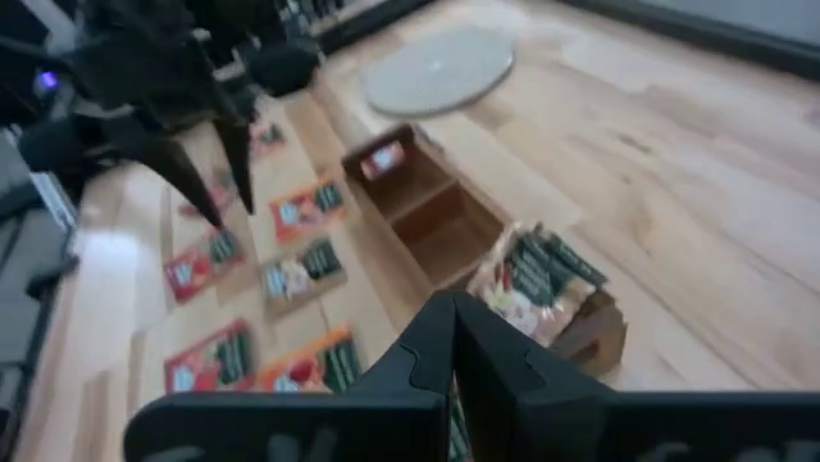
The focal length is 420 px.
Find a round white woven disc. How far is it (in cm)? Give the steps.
Location: (445, 69)
Opposite edges: (367, 97), (513, 48)
Span in pixels = sqrt((513 - 367)**2 + (97 - 48)**2) = 154 px
Physical span ~ 19.1 cm
Depth = focal length * physical span / span in pixels = 420 * 19.1 / 154 = 52.1 cm
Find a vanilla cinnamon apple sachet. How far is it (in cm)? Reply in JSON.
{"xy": [533, 281], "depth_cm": 22.8}
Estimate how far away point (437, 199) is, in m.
0.321
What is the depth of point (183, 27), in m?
0.221
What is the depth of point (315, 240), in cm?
39.5
